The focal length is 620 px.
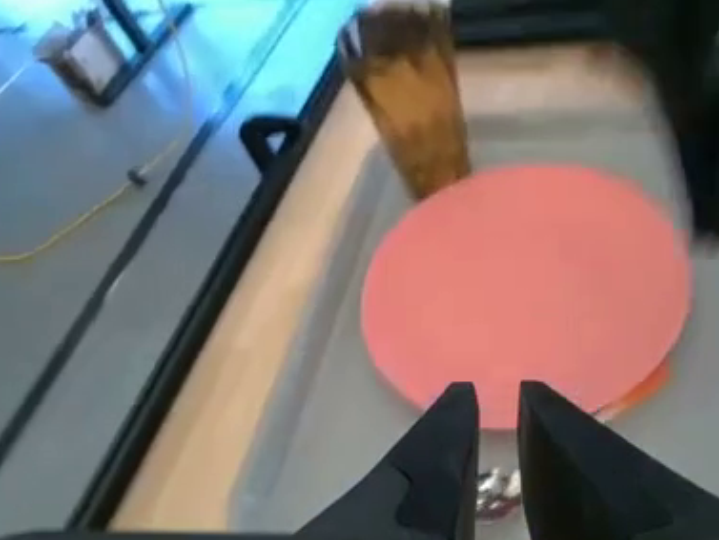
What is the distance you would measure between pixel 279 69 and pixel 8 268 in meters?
1.312

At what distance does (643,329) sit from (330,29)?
269.7 centimetres

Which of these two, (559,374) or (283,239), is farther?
(283,239)

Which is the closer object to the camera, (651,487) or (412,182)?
(651,487)

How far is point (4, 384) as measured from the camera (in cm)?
196.2

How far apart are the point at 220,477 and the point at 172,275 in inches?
65.45

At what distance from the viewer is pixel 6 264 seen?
241.2cm

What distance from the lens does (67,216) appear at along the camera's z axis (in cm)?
249.1

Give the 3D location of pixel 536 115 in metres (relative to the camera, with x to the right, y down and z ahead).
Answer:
(0.176, -0.152, 0.601)

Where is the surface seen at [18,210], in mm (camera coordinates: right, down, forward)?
(-1342, -230, 2638)

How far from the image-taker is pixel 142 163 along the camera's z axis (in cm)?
260.0

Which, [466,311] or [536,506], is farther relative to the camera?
[466,311]

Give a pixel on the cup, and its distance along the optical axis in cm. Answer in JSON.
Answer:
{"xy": [409, 88], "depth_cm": 47.2}

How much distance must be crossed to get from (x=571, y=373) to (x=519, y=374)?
0.036m

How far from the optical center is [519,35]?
692 millimetres

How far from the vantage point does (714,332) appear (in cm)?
39.7

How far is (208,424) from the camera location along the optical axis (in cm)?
50.3

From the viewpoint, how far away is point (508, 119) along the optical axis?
1.995 feet
